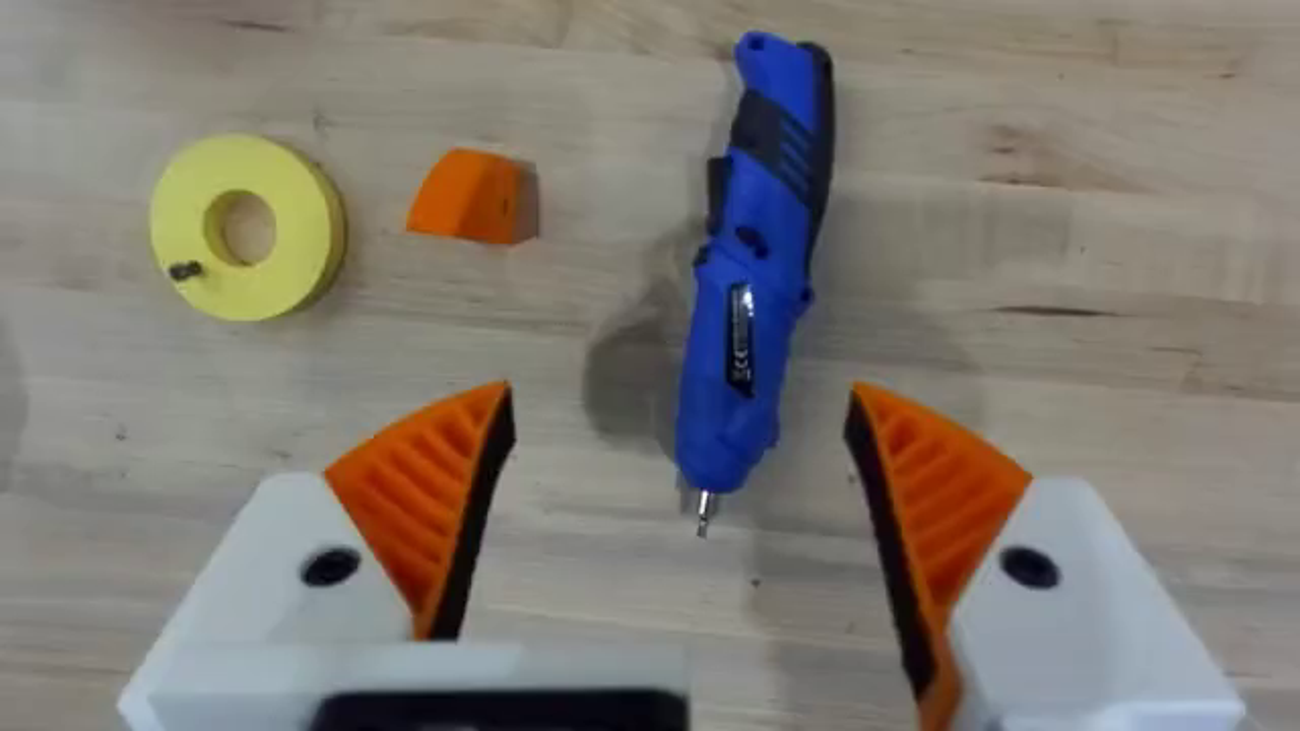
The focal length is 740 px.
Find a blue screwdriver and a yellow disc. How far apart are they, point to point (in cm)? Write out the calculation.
Blue screwdriver: at (768, 179), depth ~ 32.3 cm
Yellow disc: at (228, 165), depth ~ 35.3 cm
Difference across the image ~ 25.3 cm
Depth difference = 35.3 - 32.3 = 3.0 cm
Distance = sqrt(difference across the image**2 + depth difference**2) = sqrt(25.3**2 + 3.0**2) = 25.5 cm
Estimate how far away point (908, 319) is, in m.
0.365
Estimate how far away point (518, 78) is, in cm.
35.9
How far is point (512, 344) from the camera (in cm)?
37.4
